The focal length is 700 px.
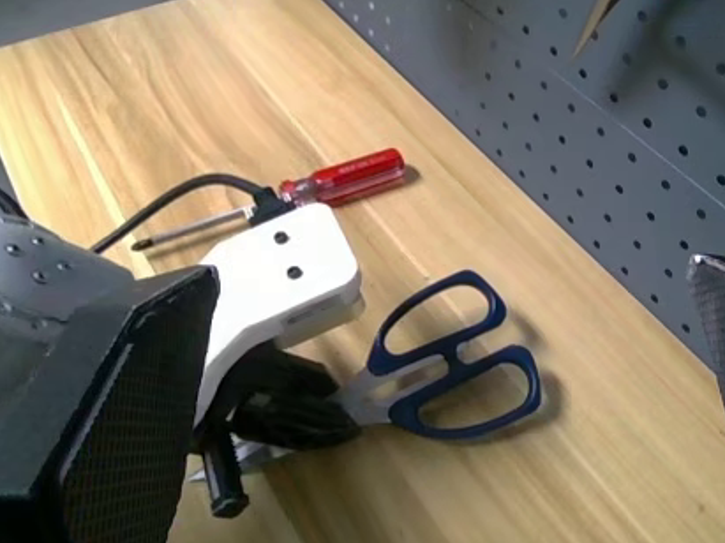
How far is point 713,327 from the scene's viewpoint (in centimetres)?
9.7

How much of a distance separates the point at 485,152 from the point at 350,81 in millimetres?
126

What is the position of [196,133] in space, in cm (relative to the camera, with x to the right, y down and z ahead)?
(-11.9, -10.0, 50.1)

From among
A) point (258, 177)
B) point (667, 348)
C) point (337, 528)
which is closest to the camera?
point (337, 528)

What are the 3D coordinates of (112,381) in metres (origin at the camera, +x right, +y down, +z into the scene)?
(-0.024, 0.011, 0.069)

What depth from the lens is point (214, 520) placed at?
326 millimetres

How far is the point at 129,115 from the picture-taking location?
1.685 ft

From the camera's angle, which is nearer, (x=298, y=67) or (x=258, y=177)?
(x=258, y=177)

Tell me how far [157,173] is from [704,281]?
0.42 metres

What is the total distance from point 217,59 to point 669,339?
0.40 meters

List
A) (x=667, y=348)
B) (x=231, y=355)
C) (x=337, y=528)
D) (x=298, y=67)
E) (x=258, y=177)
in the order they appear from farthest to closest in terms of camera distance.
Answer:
1. (x=298, y=67)
2. (x=258, y=177)
3. (x=667, y=348)
4. (x=337, y=528)
5. (x=231, y=355)

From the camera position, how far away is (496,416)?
35.6 centimetres

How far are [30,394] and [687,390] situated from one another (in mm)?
371

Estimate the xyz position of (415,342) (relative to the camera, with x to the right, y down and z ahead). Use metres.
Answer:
(0.030, 0.039, 0.387)

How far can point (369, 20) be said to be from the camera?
22.84 inches

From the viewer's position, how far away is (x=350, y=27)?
0.61 m

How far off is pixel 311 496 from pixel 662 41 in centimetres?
27.5

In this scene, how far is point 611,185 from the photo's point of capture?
0.40 meters

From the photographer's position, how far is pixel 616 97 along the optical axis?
37.0 centimetres

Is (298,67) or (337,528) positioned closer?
(337,528)

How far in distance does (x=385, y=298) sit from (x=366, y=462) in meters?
0.10

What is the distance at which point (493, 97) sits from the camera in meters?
0.47
